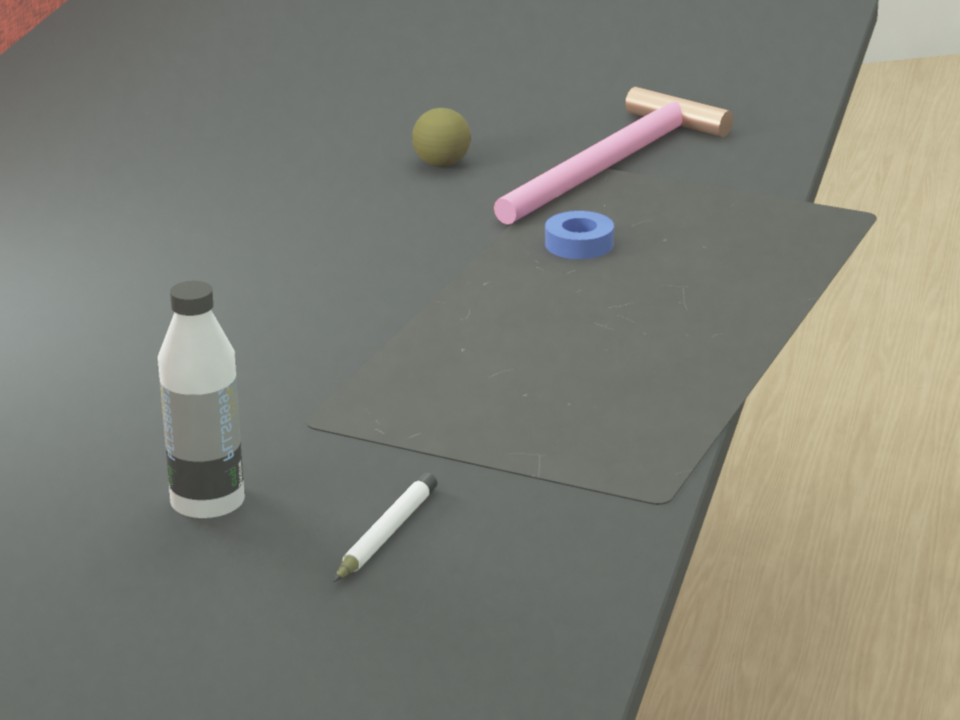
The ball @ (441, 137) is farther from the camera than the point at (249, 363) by 0.3 meters.
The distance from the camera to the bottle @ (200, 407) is 1.7 meters.
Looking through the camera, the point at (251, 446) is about 1.8 meters away.
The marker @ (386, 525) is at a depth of 1.7 meters.
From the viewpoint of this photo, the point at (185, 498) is 1.7 meters away.
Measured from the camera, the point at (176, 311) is 1.7 meters away.
